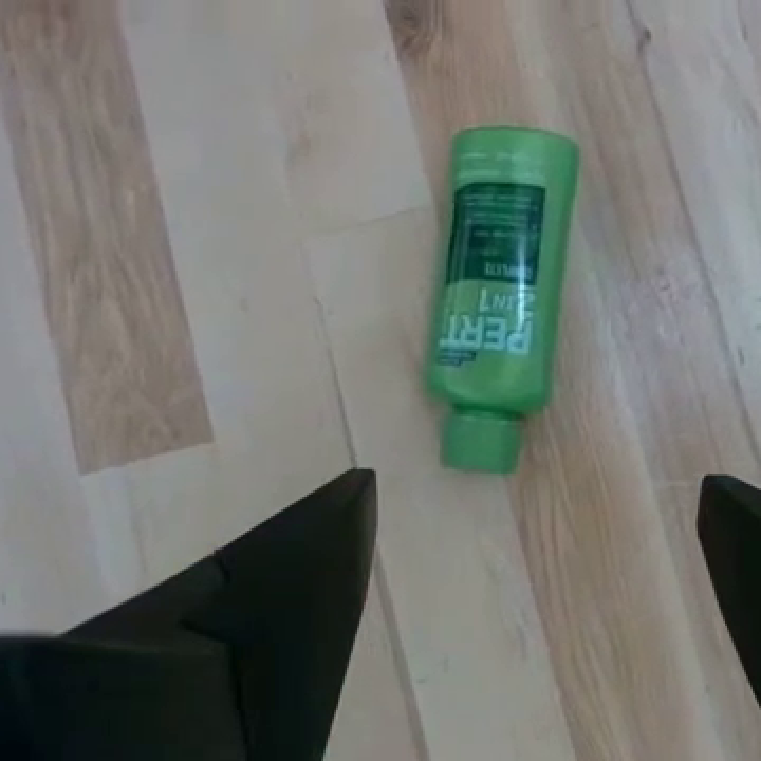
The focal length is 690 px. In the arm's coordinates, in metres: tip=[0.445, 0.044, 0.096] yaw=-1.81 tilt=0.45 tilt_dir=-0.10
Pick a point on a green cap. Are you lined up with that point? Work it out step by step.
Green cap: at (480, 440)
Where the gripper would land: (533, 475)
Offset right in the picture ~ -0.015 m
Offset up in the picture ~ 0.011 m
Picture right, in the arm's axes = (cos(yaw), sin(yaw)) = (cos(-1.81), sin(-1.81)) = (-0.237, -0.972)
Picture up, in the arm's axes = (-sin(yaw), cos(yaw)) = (0.972, -0.237)
Move = offset right * picture right + offset up * picture up = -0.015 * (-0.237, -0.972) + 0.011 * (0.972, -0.237) = (0.014, 0.012) m
New position = tip + move = (0.445, 0.044) + (0.014, 0.012) = (0.459, 0.056) m
Distance to move = sqrt(0.014**2 + 0.012**2) = 0.018 m
Lined up (within 0.02 m)? 0.018 < 0.02, so yes
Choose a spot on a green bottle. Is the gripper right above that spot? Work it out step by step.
Green bottle: at (512, 161)
Where the gripper would land: (533, 475)
Offset right in the picture ~ -0.006 m
Offset up in the picture ~ 0.089 m
Picture right, in the arm's axes = (cos(yaw), sin(yaw)) = (cos(-1.81), sin(-1.81)) = (-0.237, -0.972)
Picture up, in the arm's axes = (-sin(yaw), cos(yaw)) = (0.972, -0.237)
Move = offset right * picture right + offset up * picture up = -0.006 * (-0.237, -0.972) + 0.089 * (0.972, -0.237) = (0.088, -0.015) m
New position = tip + move = (0.445, 0.044) + (0.088, -0.015) = (0.533, 0.029) m
Distance to move = sqrt(0.088**2 + (-0.015)**2) = 0.089 m
Lined up (within 0.02 m)? 0.089 >= 0.02, so no
